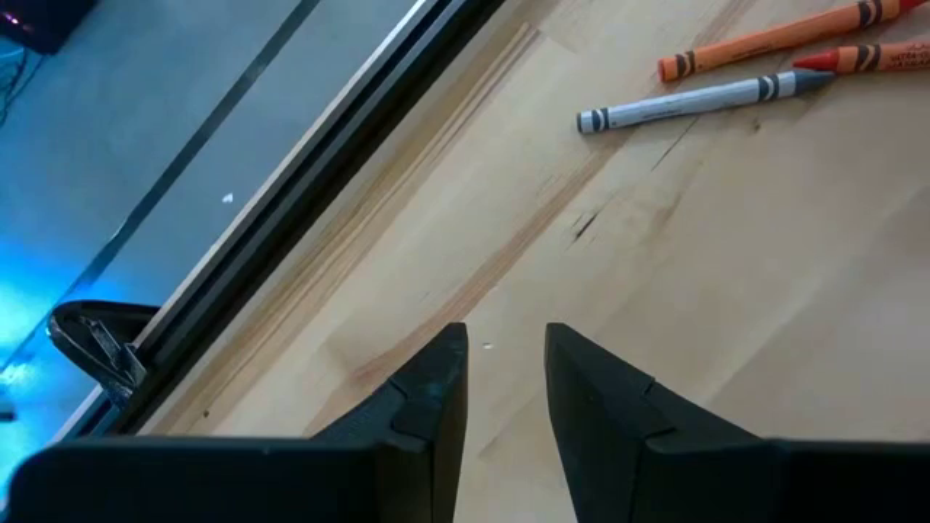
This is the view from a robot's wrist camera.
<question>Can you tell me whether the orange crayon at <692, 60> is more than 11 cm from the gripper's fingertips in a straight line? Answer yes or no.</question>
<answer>yes</answer>
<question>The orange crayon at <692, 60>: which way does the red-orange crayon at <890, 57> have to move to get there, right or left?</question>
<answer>left</answer>
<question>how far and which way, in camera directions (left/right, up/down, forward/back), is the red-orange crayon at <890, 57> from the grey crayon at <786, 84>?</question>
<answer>right by 2.9 cm, then up by 0.6 cm, then back by 0.9 cm</answer>
